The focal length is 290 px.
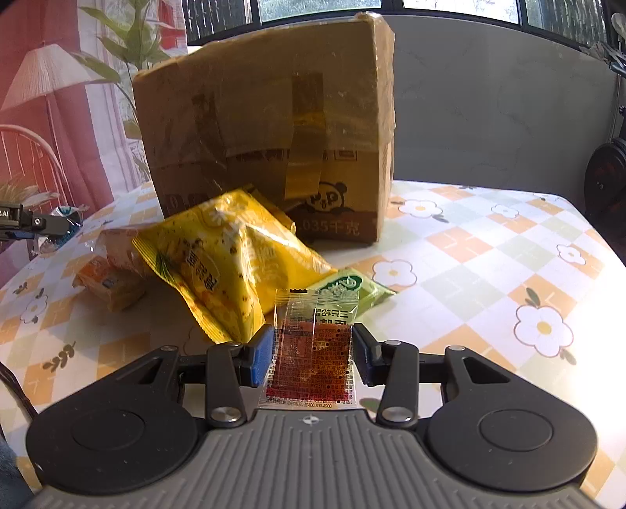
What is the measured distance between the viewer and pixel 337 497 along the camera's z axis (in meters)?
0.035

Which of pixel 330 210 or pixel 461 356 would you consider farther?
pixel 330 210

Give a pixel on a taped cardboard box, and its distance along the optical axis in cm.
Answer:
[266,129], 24.9 cm

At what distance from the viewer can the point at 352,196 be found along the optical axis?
26.5 centimetres

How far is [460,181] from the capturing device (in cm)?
136.2

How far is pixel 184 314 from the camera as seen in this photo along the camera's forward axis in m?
0.230

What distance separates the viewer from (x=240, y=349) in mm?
95

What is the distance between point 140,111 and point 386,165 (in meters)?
0.300

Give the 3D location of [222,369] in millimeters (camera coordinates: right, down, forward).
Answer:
(-25, 31, 76)

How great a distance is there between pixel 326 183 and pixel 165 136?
0.197 meters

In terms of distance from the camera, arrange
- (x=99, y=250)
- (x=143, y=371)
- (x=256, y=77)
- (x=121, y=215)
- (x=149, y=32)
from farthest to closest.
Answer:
(x=149, y=32) > (x=121, y=215) > (x=99, y=250) > (x=256, y=77) > (x=143, y=371)

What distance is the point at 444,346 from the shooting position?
0.176 m

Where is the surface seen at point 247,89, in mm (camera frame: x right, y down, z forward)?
(-58, -156, 230)

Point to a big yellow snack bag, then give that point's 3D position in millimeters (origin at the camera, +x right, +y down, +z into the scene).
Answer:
(227, 259), at (-53, -1, 180)

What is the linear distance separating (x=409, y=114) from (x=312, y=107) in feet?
4.095

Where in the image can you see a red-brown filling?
(311, 360)

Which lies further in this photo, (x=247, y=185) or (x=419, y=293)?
(x=247, y=185)

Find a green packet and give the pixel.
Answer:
(348,292)

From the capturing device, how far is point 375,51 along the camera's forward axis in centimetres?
18.6

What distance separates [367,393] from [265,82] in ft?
0.833

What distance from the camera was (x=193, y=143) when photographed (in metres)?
0.279

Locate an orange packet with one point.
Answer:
(110,274)
